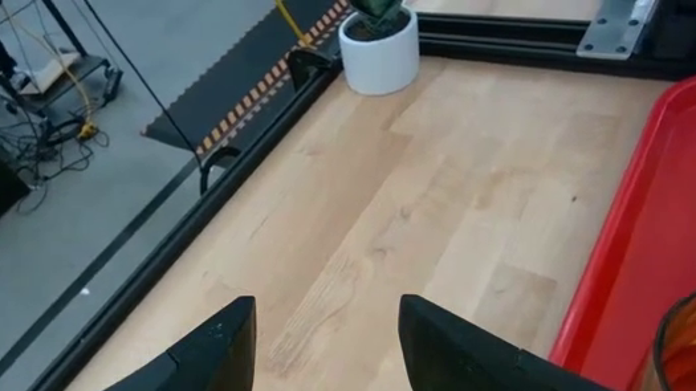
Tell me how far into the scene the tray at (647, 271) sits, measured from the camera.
33.9 centimeters.
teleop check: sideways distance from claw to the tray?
27.4 centimeters right.
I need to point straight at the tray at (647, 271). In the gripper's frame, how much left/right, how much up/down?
27.4 centimeters right, then 8.1 centimeters down.
